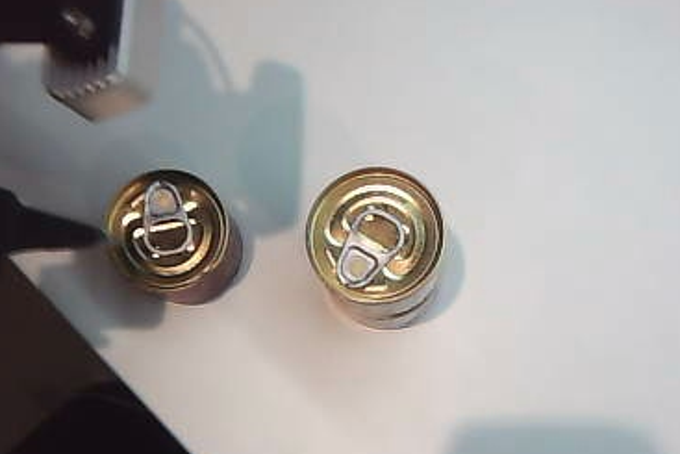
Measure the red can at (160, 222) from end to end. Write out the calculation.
Real span ≈ 6.3 cm
Endpoints: (127, 183), (221, 293)
Span in pixels = √((221 − 127)² + (293 − 183)²) = 145 px
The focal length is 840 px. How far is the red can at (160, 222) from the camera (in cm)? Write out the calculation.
Depth = focal length × real span / span in pixels = 840 × 6.3 / 145 = 36.5 cm
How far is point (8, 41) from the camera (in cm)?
22.2
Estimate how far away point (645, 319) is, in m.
0.39
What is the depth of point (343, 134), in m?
0.41
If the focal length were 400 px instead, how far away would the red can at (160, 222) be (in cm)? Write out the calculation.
Depth = focal length × real span / span in pixels = 400 × 6.3 / 145 = 17.4 cm
